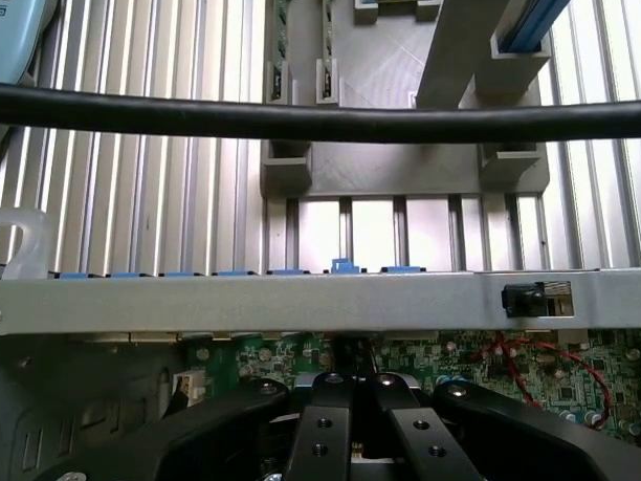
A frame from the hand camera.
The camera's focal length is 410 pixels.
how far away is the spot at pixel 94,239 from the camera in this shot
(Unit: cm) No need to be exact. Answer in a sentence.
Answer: The camera is separated from the spot at pixel 94,239 by 31 centimeters.
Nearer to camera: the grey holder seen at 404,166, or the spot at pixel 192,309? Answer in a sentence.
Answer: Of the grey holder seen at 404,166 and the spot at pixel 192,309, the lower depth value goes to the spot at pixel 192,309.
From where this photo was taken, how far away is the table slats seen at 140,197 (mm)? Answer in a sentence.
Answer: From the viewpoint of this photo, the table slats seen at 140,197 is 312 millimeters away.
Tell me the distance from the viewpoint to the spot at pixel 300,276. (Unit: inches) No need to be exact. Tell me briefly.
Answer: The spot at pixel 300,276 sits 5 inches from the camera.
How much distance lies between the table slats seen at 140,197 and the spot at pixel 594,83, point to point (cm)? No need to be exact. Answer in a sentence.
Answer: Going straight from the table slats seen at 140,197 to the spot at pixel 594,83 covers 35 centimeters.
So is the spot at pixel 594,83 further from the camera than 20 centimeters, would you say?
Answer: yes
